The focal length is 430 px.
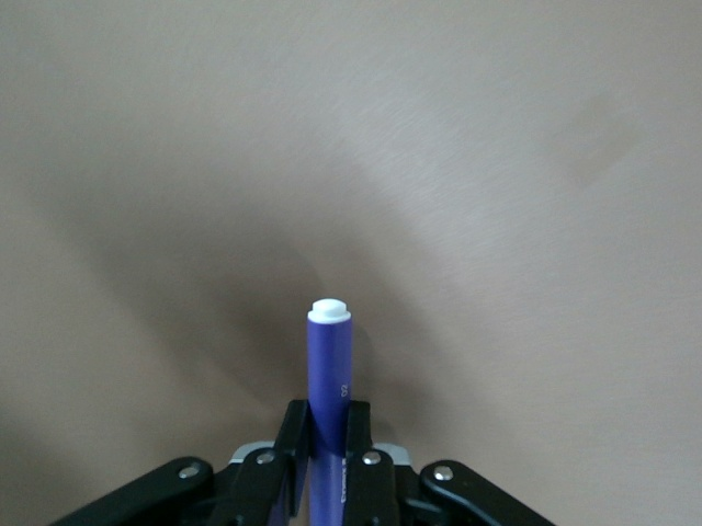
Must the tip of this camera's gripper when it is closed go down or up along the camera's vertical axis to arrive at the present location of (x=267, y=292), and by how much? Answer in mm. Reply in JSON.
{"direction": "up", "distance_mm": 53}

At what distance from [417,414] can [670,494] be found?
10.8 cm

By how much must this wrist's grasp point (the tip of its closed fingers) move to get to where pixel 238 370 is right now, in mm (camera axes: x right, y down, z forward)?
(-35, -22, 2)

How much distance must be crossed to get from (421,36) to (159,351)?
6.01 inches

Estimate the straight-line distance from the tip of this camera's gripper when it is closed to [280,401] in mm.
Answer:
21

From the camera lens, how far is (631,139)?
153 mm

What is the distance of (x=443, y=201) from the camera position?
6.17 inches

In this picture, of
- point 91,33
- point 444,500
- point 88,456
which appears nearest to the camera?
point 444,500

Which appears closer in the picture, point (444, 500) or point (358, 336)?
point (444, 500)

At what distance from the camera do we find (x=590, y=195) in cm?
15.6

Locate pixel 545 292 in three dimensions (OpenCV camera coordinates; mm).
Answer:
(73, 9, 161)

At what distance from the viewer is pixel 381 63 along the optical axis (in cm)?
15.1

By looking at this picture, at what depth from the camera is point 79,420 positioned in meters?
0.169

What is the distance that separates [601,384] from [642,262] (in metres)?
0.049

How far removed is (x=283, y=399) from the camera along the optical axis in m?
0.167

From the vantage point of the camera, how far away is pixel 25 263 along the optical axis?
0.161m

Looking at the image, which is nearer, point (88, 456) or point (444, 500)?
point (444, 500)

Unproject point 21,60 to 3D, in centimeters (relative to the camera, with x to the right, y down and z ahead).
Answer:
(-12.0, -7.4, 15.2)

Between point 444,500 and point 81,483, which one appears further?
point 81,483

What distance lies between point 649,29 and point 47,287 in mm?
241

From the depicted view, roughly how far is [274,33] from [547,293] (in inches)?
5.44

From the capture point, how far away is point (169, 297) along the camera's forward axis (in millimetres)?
162

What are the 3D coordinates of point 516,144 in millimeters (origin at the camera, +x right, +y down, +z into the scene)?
(59, -45, 154)

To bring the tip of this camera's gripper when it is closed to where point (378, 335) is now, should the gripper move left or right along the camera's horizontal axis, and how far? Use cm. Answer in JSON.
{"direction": "right", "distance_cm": 2.0}

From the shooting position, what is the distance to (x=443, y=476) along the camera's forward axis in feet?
0.353

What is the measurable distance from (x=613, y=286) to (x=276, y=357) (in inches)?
5.18

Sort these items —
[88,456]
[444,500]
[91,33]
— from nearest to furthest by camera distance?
[444,500], [91,33], [88,456]
